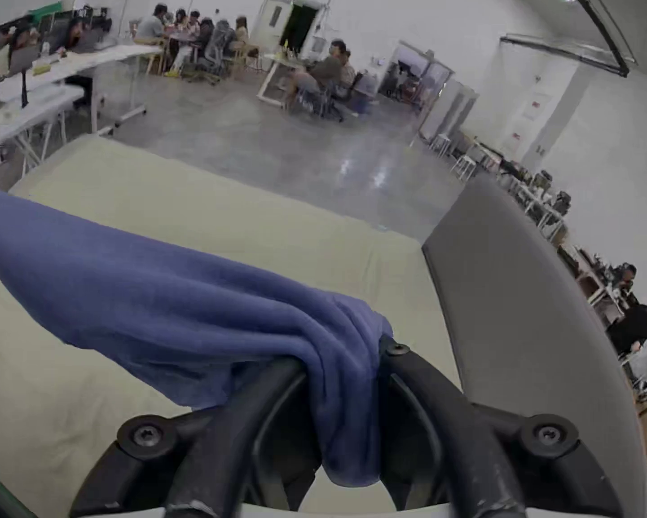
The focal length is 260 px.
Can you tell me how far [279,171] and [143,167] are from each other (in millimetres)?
1478

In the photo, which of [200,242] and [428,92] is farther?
[428,92]

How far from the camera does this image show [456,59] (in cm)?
446.2

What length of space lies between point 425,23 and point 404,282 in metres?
6.66

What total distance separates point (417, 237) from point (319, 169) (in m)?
1.25

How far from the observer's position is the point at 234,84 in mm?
3716

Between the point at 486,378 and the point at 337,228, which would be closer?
the point at 486,378

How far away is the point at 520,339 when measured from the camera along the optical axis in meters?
0.58

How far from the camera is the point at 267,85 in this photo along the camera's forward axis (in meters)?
3.40

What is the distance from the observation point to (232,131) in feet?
8.15

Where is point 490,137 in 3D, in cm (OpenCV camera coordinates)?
(491.4, -346.1, 582.9)

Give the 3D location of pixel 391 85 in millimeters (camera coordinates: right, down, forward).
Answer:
(1836, -4768, 5755)

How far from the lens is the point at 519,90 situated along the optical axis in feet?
15.19

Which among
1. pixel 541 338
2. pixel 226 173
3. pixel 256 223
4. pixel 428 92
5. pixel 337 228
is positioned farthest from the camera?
pixel 428 92

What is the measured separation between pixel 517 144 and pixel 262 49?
7279mm

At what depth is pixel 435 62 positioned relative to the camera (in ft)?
15.20

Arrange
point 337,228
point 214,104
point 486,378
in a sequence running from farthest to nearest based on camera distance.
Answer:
point 214,104
point 337,228
point 486,378

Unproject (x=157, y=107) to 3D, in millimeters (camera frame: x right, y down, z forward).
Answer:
(-2077, -1733, 2305)

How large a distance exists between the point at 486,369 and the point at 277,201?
105.2 centimetres

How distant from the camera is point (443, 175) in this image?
4.27m

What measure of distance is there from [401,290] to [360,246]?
0.857 feet

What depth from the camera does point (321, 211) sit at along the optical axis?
1173 mm

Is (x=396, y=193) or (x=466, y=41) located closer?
(x=396, y=193)
